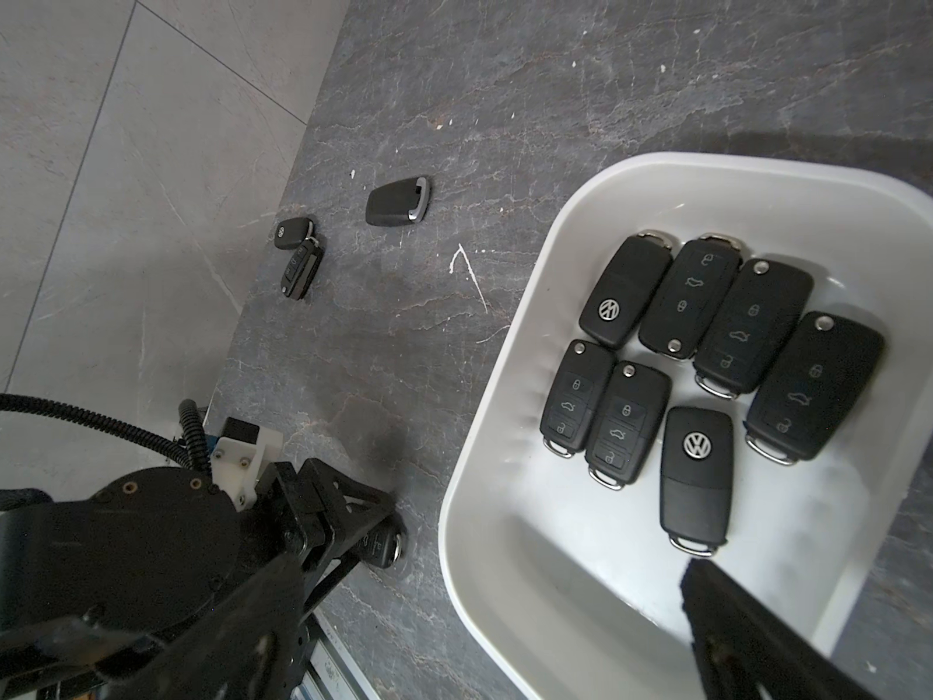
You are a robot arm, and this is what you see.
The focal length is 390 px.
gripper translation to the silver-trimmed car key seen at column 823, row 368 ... 5.8 inches right / 0.1 inches up / 3.7 inches forward
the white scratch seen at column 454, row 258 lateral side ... left
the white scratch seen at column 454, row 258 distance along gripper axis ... 10.9 inches
